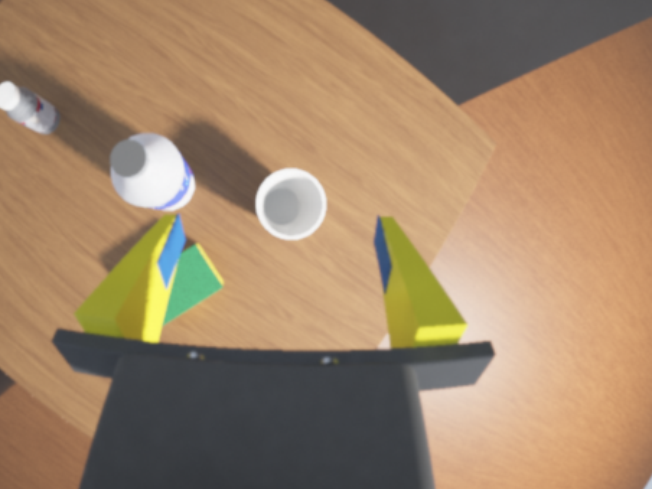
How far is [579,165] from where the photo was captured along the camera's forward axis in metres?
1.561

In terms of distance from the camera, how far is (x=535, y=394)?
1.573 metres

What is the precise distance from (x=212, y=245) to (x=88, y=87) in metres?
0.290

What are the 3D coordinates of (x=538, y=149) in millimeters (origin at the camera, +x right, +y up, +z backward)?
(964, 401, -1476)

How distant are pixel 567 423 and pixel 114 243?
2.307 m

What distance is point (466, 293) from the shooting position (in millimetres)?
1405

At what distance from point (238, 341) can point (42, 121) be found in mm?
398

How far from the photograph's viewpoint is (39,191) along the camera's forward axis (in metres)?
0.411

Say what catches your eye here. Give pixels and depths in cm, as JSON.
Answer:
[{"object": "cup", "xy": [290, 204], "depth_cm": 50.1}, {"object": "sponge", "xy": [191, 283], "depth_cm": 44.1}, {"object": "bottle", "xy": [156, 175], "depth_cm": 29.3}]

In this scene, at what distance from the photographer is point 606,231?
1649mm

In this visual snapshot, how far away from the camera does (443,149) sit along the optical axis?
563 millimetres

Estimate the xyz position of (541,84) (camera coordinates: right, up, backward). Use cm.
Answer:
(104.0, 72.2, -147.5)

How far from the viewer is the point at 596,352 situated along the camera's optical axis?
1.695 m

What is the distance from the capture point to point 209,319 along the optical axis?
1.598ft
